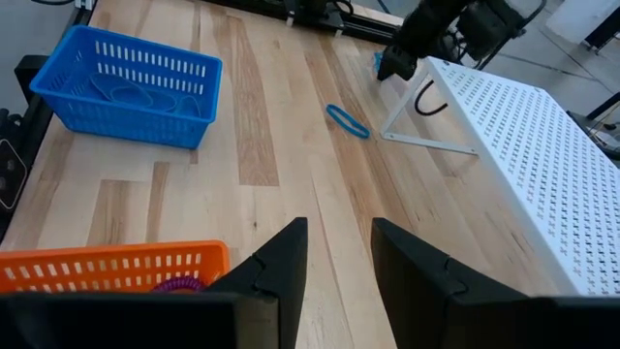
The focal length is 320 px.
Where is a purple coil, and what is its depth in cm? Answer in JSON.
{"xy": [186, 282], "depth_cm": 24.6}
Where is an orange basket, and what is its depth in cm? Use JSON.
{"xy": [126, 268], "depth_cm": 22.5}
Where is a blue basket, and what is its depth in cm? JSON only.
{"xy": [177, 73], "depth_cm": 37.9}
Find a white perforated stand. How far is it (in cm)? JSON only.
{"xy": [558, 175], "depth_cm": 31.7}
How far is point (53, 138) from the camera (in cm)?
30.7
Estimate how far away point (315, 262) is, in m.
0.322
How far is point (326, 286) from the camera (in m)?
0.311
